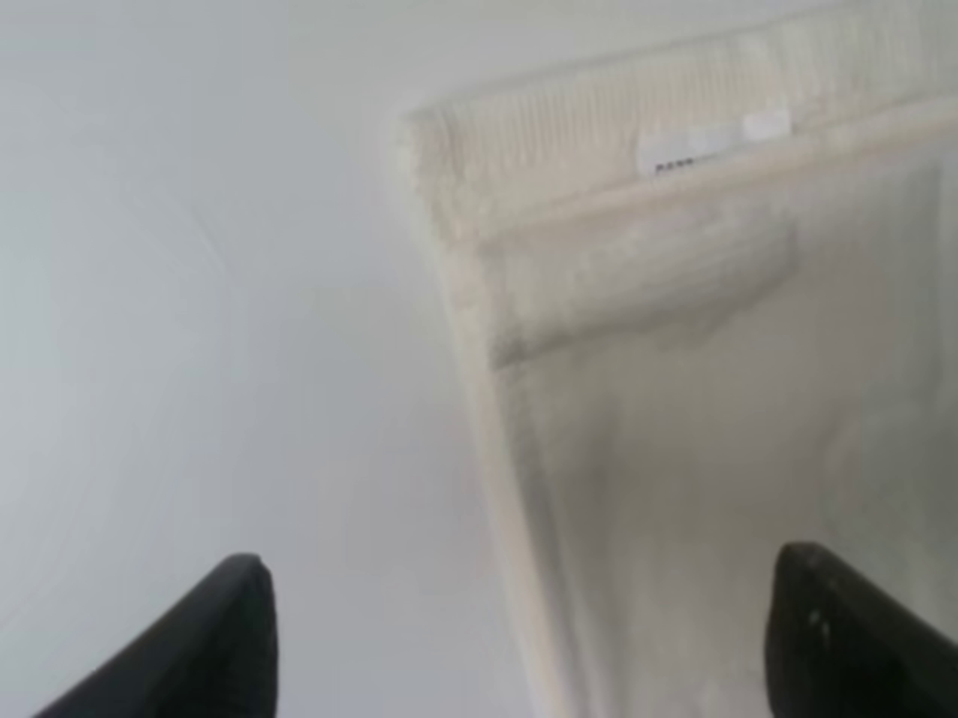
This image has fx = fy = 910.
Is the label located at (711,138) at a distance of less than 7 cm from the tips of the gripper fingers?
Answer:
no
